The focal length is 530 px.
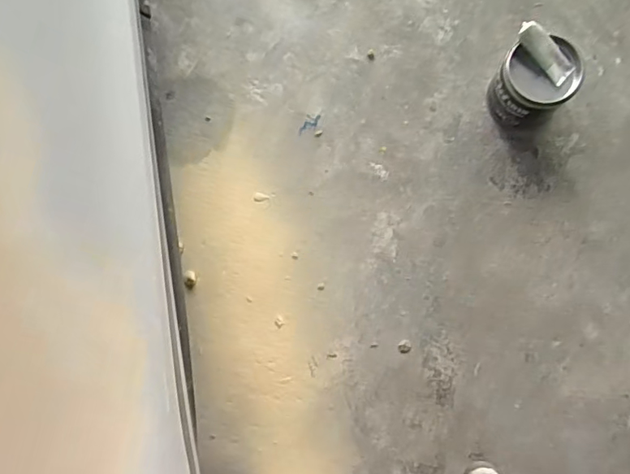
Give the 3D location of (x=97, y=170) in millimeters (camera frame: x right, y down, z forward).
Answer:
(-260, -80, 630)

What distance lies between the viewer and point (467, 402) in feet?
3.881

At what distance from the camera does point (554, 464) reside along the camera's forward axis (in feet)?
3.843

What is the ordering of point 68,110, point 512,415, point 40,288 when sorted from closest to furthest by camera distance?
point 40,288 < point 68,110 < point 512,415

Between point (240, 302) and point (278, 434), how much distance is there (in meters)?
0.311

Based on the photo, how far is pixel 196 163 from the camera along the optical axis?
4.158 ft

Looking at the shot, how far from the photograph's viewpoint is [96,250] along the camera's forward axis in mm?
592

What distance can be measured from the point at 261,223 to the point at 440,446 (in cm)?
64.4

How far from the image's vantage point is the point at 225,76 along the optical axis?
4.203 feet

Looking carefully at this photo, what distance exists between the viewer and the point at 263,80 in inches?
50.03

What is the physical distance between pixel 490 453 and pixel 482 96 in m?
0.802

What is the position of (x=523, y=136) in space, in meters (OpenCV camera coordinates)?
(0.469, -0.225, 1.198)

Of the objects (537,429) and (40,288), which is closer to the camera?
(40,288)

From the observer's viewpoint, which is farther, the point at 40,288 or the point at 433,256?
the point at 433,256

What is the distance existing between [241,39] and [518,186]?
2.432 feet

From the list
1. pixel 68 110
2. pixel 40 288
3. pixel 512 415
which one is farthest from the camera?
pixel 512 415

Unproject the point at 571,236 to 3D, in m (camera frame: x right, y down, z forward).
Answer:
(0.577, -0.002, 1.197)

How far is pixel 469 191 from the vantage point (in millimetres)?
1221

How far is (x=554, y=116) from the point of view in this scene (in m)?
1.210

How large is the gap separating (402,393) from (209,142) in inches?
29.10

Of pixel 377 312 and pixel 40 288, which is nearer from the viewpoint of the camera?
pixel 40 288

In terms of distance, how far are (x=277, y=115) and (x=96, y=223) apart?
28.89 inches

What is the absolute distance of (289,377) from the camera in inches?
47.31
